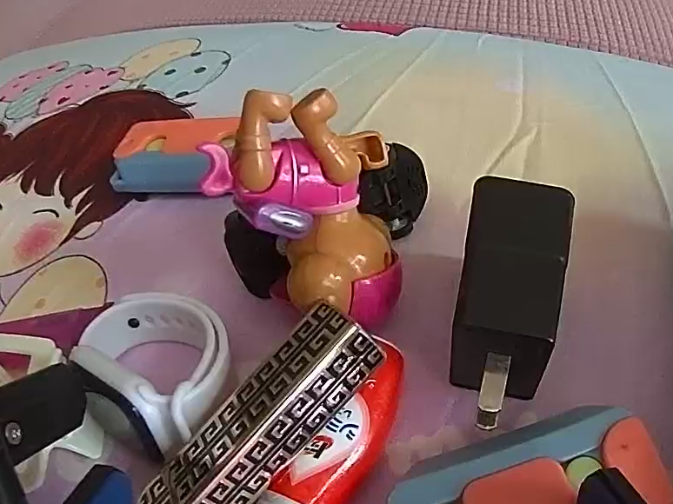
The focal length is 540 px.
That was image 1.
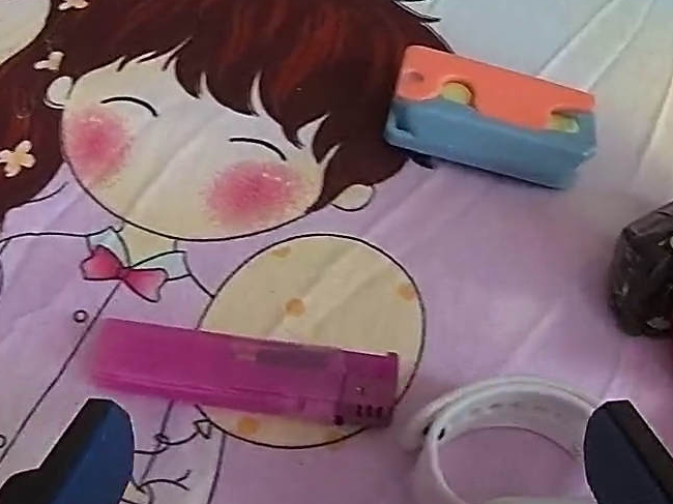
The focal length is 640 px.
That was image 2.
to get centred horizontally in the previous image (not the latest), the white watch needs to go right.
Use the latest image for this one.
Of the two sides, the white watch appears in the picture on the right.
